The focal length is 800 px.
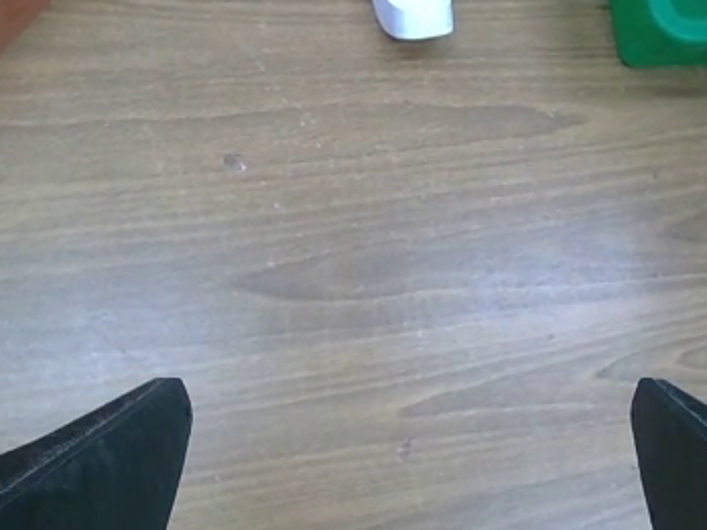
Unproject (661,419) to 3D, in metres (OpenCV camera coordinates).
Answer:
(0.051, 0.026, 0.127)

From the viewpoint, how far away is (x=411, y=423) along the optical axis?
14.29 inches

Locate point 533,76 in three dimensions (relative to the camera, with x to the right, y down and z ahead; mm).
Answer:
(92, -97, 404)

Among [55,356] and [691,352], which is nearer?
[55,356]

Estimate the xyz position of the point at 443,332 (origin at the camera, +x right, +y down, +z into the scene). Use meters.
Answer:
(0.043, 0.032, 0.373)

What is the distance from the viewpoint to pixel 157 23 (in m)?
0.384

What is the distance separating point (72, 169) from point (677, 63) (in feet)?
0.991

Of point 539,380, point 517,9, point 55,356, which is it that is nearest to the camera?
point 55,356

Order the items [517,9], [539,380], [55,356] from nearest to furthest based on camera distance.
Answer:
[55,356]
[539,380]
[517,9]

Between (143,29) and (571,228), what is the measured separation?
22.4 centimetres

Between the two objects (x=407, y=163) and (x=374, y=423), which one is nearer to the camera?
(x=374, y=423)

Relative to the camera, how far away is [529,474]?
1.196 feet

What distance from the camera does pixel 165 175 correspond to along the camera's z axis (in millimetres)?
371

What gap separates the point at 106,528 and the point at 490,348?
27.6 cm

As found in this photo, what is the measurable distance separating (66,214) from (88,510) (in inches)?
10.69

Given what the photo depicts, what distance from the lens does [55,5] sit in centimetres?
38.0

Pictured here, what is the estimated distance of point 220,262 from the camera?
1.202 ft

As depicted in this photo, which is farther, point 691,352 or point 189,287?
point 691,352

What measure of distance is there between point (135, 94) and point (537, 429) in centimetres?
24.2

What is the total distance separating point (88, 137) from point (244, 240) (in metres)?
0.082

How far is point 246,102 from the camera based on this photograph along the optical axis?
38.2cm

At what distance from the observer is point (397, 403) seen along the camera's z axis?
364mm

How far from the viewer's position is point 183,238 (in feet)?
1.203
